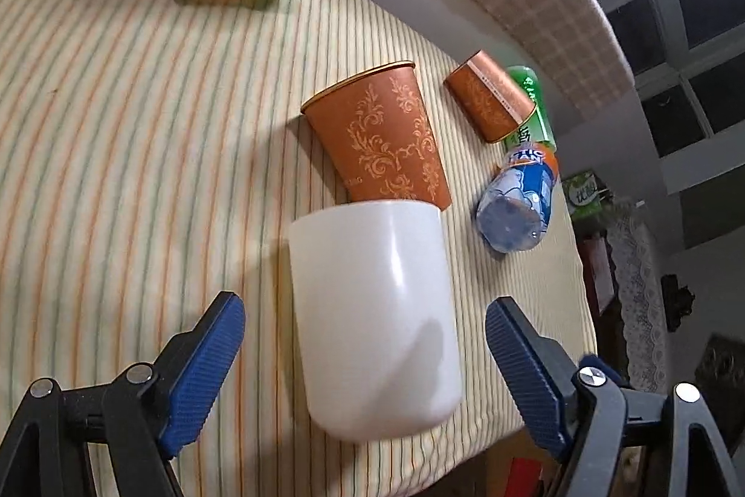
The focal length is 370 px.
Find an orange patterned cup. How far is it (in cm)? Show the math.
Location: (385, 139)
Edges: (331, 161), (433, 132)
Span in the image = sqrt((433 - 331)^2 + (161 - 132)^2) = 106 px
Actual span ≈ 5.8 cm
Distance = focal length * actual span / span in the image = 370 * 5.8 / 106 = 20.2 cm
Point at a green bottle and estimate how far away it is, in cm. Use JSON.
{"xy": [541, 126], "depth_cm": 40.3}
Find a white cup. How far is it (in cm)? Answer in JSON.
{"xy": [375, 326], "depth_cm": 13.3}
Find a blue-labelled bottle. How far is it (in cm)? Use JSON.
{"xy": [519, 198], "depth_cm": 28.7}
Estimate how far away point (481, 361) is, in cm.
27.0
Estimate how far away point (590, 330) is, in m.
0.455
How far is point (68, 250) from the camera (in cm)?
11.6
